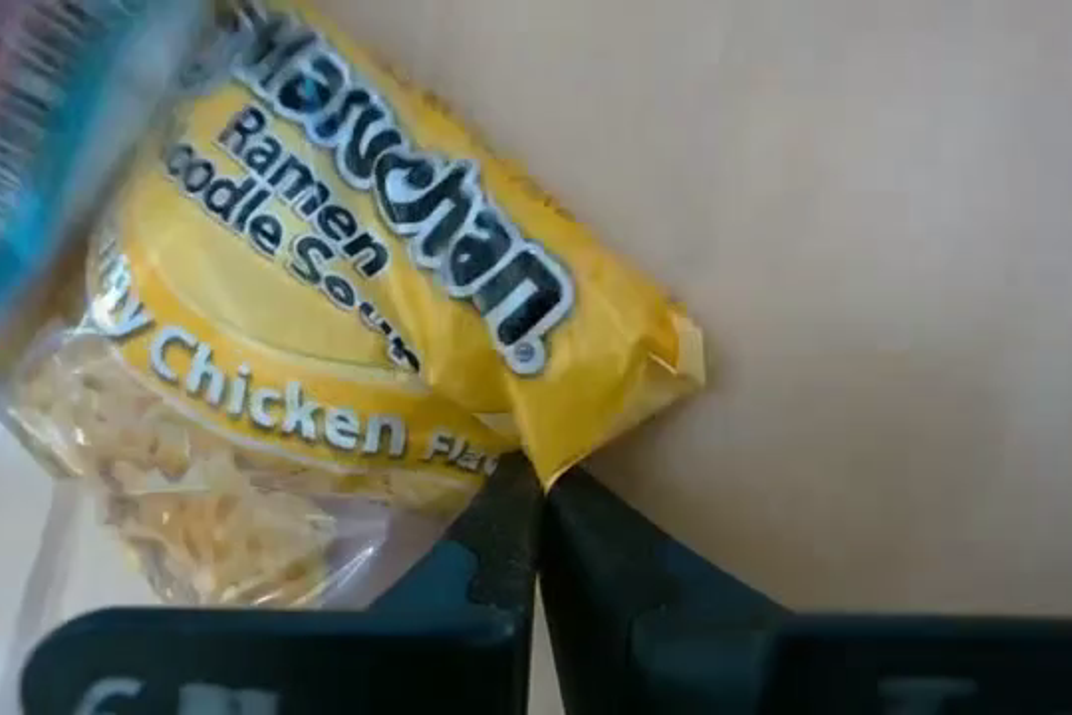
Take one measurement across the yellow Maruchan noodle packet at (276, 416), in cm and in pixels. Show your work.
True span ≈ 10.5 cm
Endpoints: (148, 569), (495, 157)
Span in the image = √((495 − 148)² + (569 − 157)²) = 539 px
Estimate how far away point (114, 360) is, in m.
0.123
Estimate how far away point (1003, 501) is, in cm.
8.8
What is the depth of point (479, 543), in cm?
7.1
